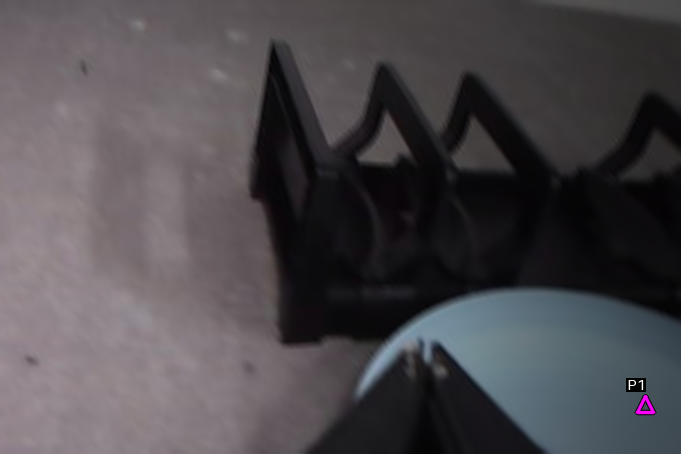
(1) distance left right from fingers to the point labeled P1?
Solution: 92 mm right
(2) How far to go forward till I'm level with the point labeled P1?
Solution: 175 mm
